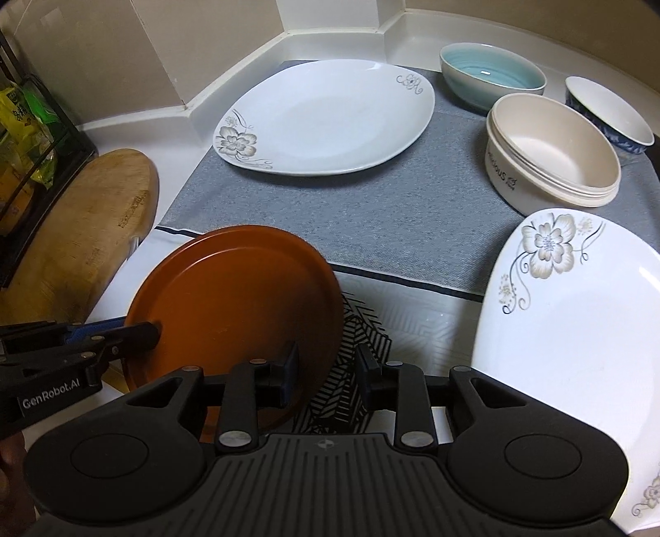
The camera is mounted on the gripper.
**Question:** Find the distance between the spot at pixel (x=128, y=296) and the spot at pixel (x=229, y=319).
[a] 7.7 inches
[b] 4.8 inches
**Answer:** b

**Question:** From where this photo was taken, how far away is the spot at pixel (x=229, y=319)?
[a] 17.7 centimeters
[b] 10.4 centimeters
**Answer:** a

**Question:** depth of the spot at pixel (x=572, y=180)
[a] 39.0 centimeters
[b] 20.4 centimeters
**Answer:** b

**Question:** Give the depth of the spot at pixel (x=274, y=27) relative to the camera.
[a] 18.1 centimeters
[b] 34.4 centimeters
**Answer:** b

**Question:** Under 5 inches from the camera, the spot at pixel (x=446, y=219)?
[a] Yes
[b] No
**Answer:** b

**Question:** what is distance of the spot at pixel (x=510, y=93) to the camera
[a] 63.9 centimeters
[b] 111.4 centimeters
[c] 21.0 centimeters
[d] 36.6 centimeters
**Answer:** c

